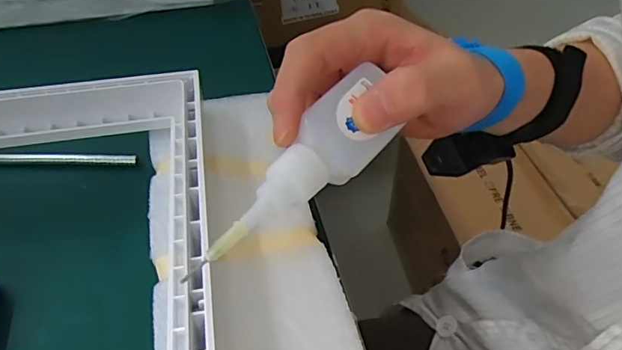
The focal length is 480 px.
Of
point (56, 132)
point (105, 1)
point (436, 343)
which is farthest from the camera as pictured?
point (105, 1)

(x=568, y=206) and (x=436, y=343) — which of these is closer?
(x=436, y=343)

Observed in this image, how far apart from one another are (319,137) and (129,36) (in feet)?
1.217

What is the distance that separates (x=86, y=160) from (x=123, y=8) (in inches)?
8.79

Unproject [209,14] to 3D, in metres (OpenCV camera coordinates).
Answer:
(-0.109, -0.171, 0.506)

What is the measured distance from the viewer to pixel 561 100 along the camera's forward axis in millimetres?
317

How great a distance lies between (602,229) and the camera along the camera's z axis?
241 millimetres

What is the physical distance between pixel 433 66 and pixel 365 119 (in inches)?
1.48

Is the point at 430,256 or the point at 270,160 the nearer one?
the point at 270,160

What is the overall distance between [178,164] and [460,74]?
153 mm

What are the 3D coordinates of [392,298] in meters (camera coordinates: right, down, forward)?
(0.152, 0.232, 0.901)

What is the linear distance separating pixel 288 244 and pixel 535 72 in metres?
0.200

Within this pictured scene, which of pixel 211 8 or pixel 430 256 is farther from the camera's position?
pixel 430 256

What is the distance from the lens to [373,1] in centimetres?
123.2

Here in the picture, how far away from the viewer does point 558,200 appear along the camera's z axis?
0.879 m

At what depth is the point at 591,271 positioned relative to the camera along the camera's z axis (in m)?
0.253

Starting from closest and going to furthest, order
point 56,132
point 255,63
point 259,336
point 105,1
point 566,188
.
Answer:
1. point 259,336
2. point 56,132
3. point 105,1
4. point 255,63
5. point 566,188

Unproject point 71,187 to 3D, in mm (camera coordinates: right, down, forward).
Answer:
(-161, 8, 317)

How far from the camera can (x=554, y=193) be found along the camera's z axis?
0.877 meters

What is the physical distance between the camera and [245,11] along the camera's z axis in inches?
19.94

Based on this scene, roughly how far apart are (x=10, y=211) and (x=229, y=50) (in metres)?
0.294

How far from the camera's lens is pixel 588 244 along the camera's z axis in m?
0.249

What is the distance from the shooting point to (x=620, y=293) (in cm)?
24.6
